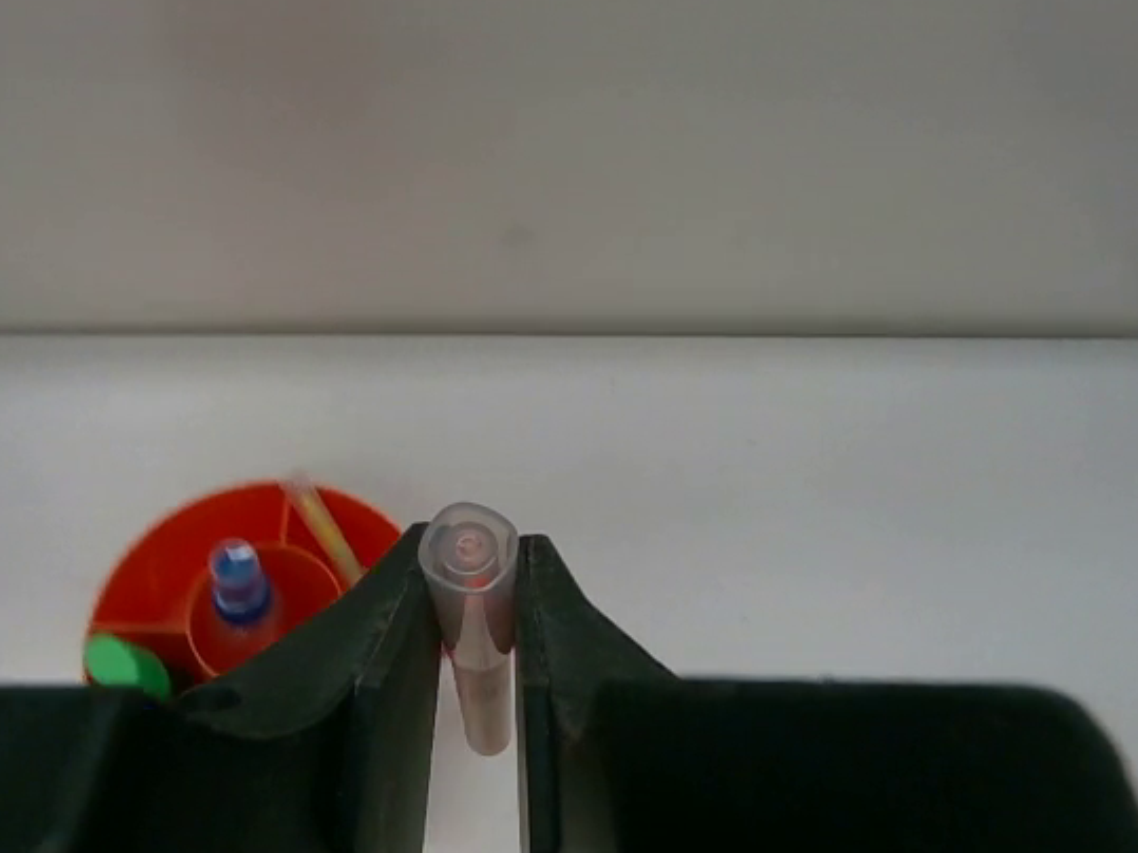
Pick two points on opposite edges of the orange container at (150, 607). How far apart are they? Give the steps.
True size ≈ 8.9 cm
Edge pixels: (128, 638), (303, 524)
Size in the image = √((303 − 128)² + (638 − 524)²) = 209 px
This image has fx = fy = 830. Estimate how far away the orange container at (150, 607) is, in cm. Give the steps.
Depth = focal length × true size / size in the image = 830 × 8.9 / 209 = 35.3 cm
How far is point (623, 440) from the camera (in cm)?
56.4
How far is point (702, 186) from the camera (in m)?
0.50
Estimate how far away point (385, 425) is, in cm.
53.5
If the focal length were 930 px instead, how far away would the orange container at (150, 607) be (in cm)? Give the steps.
Depth = focal length × true size / size in the image = 930 × 8.9 / 209 = 39.6 cm
